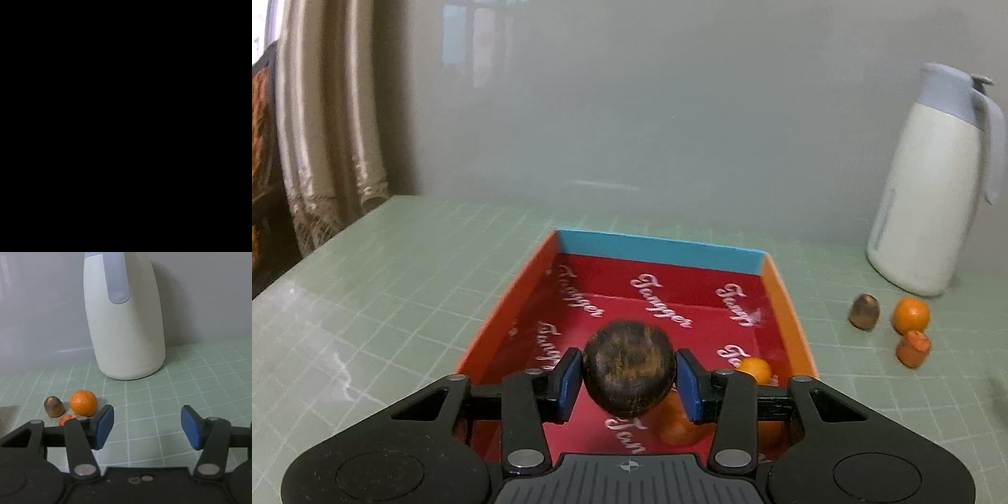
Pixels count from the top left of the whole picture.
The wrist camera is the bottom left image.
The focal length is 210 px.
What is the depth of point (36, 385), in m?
0.378
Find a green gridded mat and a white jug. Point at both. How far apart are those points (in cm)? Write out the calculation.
Green gridded mat: at (237, 383), depth ≈ 31.4 cm
White jug: at (123, 310), depth ≈ 30.3 cm
Gap in the image plane ≈ 21.1 cm
Depth gap = 31.4 − 30.3 = 1.1 cm
Straight-line distance = √(gap in the image plane² + depth gap²) = √(21.1² + 1.1²) = 21.1 cm
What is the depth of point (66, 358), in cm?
47.5
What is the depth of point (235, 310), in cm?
45.5
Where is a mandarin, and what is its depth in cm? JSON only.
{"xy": [83, 402], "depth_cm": 27.2}
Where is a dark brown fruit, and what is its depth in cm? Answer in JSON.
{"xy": [54, 407], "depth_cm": 28.4}
